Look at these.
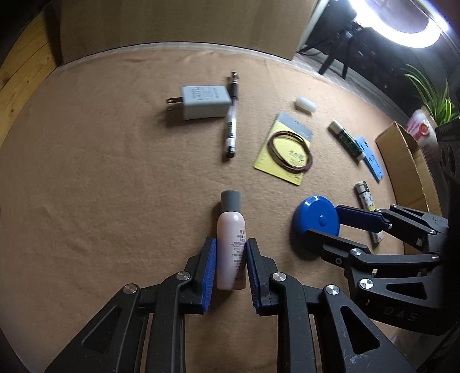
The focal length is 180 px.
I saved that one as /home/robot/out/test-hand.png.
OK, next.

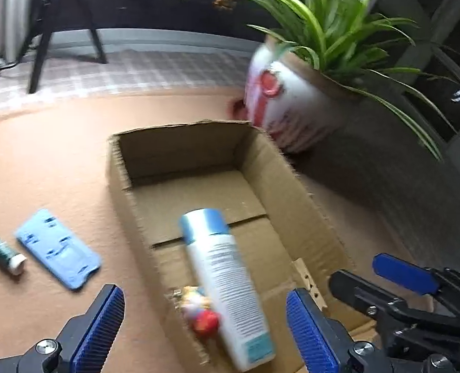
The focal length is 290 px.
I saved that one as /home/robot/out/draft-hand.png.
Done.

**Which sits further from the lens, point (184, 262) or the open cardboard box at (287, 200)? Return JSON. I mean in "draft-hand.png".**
{"value": "open cardboard box at (287, 200)"}

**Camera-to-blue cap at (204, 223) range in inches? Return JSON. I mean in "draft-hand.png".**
{"value_in": 9.6}

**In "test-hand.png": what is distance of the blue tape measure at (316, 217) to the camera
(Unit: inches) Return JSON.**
{"value_in": 5.5}

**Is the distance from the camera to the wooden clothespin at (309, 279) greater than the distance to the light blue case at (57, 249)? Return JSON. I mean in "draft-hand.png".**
{"value": true}

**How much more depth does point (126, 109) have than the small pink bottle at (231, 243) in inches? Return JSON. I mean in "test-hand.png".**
{"value_in": 1.7}

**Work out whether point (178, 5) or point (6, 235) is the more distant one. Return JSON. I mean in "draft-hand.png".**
{"value": "point (178, 5)"}

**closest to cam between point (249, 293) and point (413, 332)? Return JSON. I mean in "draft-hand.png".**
{"value": "point (413, 332)"}

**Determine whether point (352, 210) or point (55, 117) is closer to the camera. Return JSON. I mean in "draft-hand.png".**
{"value": "point (55, 117)"}

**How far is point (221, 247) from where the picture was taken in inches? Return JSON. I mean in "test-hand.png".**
{"value_in": 4.5}

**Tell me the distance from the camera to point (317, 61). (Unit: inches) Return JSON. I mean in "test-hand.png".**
{"value_in": 14.2}

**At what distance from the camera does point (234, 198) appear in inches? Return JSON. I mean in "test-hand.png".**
{"value_in": 5.1}

